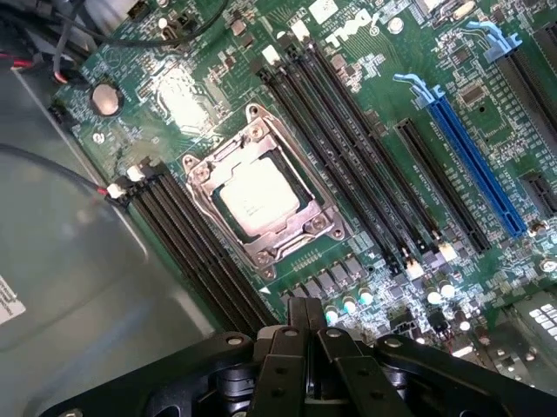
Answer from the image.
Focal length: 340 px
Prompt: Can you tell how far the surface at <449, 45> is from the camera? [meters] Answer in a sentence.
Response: The surface at <449, 45> appears at a camera distance of 0.185 m.

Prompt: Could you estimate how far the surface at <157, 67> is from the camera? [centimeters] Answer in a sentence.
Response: Measured from the camera, the surface at <157, 67> is 22.1 cm away.

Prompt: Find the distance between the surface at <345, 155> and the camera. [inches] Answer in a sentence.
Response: The surface at <345, 155> appears at a camera distance of 8.0 in.

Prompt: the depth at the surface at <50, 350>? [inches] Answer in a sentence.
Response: From the lens, the surface at <50, 350> is about 6.2 in away.

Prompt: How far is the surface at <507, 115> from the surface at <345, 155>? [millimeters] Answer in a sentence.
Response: The direct distance between the surface at <507, 115> and the surface at <345, 155> works out to 91 mm.

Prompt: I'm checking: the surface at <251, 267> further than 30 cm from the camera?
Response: No

